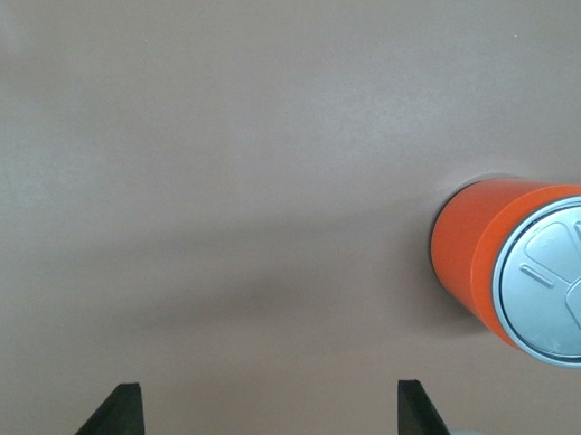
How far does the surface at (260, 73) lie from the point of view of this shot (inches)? 23.4 inches
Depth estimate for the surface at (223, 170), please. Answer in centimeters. 61.3 centimeters
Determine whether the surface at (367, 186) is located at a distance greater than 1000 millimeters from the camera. no
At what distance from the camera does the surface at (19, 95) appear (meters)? 0.624 meters
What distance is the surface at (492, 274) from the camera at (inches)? 16.0 inches
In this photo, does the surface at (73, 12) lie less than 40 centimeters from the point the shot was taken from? no
